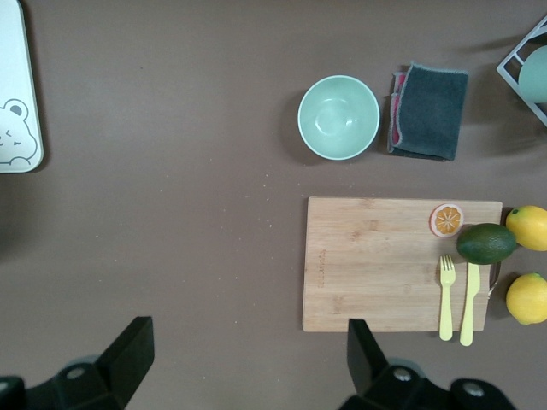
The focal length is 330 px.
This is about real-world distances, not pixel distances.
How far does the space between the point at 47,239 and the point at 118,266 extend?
122 millimetres

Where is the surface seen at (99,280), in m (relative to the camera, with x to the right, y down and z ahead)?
(-0.301, 0.127, 0.562)

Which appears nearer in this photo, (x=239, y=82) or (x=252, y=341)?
(x=239, y=82)

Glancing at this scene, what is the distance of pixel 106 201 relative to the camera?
53.9 cm

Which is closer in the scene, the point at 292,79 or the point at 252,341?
the point at 292,79

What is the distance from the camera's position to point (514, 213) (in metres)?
0.550

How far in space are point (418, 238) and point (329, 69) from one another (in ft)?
1.035

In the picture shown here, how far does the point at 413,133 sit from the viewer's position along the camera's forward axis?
0.514 meters

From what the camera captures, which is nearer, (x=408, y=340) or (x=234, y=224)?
(x=234, y=224)

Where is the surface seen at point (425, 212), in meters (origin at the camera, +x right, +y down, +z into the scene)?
(0.250, 0.010, 0.551)

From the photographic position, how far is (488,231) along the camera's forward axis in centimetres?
51.4

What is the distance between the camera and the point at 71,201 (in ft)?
1.760

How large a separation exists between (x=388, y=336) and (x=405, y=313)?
56mm

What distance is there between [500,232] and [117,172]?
0.613 m

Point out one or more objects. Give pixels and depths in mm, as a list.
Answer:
- wooden board (393, 260): 564 mm

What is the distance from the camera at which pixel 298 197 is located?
0.552 meters

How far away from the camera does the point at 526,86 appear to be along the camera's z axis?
0.516 metres

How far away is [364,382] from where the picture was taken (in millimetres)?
119
